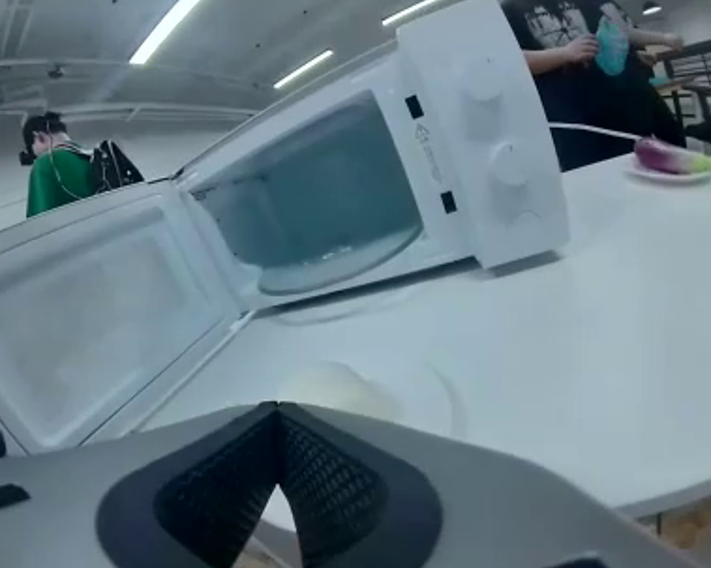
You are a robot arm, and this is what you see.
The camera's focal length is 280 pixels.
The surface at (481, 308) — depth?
26.7 cm
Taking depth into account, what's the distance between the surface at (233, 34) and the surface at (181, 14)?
195.7 cm
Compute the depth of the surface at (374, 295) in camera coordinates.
36.4 cm
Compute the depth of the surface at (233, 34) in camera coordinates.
304.5 cm
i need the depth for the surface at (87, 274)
20.9 cm
